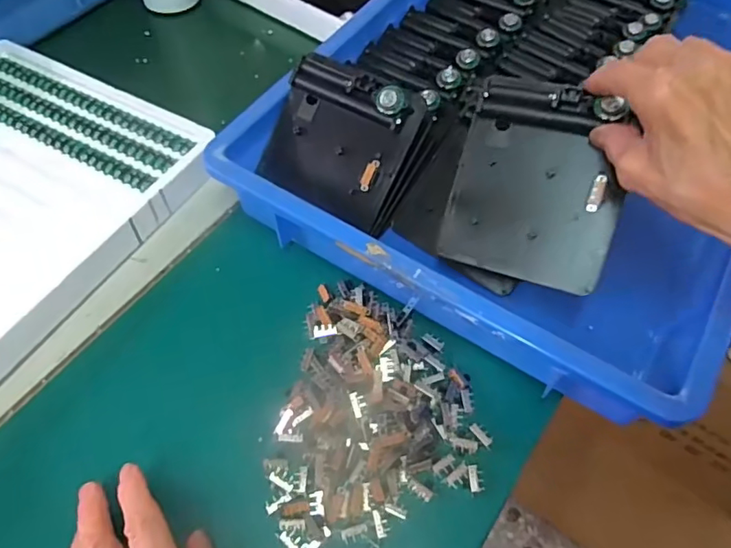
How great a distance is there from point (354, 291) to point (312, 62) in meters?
0.18

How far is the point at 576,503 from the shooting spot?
1061 millimetres

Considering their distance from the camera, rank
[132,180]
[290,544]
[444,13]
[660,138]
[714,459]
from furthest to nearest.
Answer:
[714,459]
[444,13]
[132,180]
[290,544]
[660,138]

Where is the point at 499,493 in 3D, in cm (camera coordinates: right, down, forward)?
(8.3, 13.7, 33.7)

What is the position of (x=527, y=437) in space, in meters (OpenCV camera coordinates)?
(0.106, 0.107, 0.354)

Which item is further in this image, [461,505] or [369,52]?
[369,52]

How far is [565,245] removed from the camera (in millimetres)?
368

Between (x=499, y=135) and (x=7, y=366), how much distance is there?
37.6 centimetres

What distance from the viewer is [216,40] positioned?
2.219ft

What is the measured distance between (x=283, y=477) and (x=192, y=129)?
0.31 meters

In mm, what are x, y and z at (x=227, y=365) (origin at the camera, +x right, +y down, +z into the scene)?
(-102, 67, 398)

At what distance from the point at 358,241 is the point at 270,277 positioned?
0.10m

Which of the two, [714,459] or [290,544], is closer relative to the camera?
[290,544]

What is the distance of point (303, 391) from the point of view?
36.9 cm

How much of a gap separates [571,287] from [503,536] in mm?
824

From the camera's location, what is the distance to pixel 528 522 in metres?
1.03

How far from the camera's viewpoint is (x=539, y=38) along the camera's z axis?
508 millimetres

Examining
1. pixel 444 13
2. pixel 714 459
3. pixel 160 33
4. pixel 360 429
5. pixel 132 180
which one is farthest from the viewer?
pixel 714 459

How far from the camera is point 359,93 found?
0.40 meters

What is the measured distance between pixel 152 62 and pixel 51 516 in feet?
1.75

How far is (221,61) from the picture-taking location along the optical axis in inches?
27.20

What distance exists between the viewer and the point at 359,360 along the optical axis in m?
0.37

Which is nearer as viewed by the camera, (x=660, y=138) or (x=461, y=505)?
(x=660, y=138)
